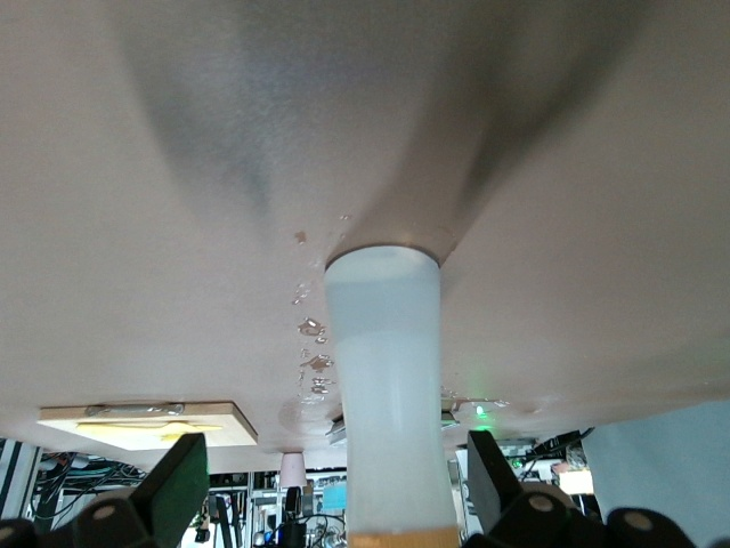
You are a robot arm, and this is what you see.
Q: Compute the norm of the vector from the bottle at column 386, row 388 to the spot at pixel column 704, row 468. Give it in cm. A rough figure will do. Just the number.
A: 174
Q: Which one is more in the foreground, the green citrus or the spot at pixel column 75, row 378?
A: not visible
Q: The spot at pixel column 486, row 192 and the spot at pixel column 285, row 27: which is further from the camera?
A: spot at pixel column 486, row 192
